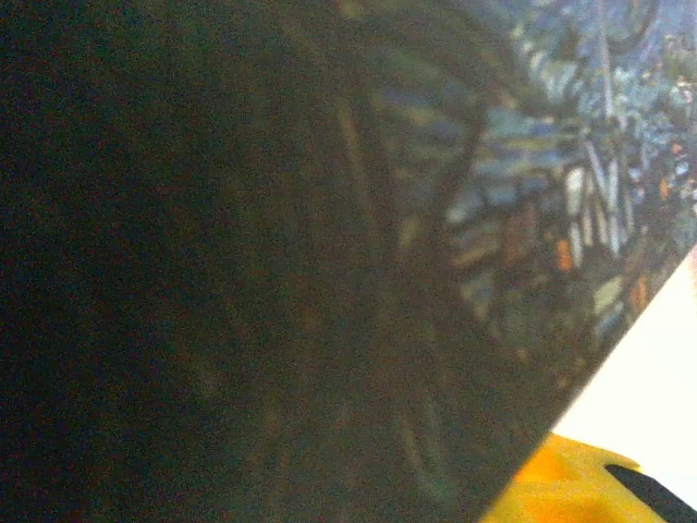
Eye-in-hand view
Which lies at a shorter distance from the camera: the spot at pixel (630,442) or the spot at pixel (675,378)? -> spot at pixel (630,442)
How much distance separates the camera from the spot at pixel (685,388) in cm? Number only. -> 41.4
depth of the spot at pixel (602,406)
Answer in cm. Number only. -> 25.6
